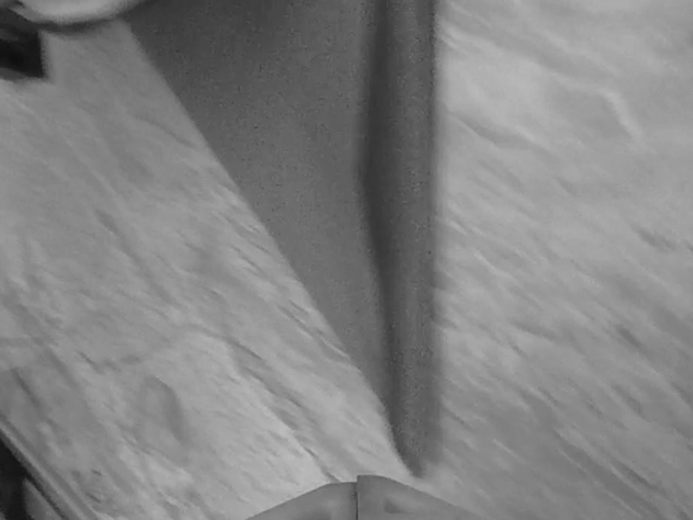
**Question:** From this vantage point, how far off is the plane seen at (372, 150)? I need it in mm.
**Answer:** 109

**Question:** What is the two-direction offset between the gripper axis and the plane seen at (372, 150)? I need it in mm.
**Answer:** right by 3, up by 48

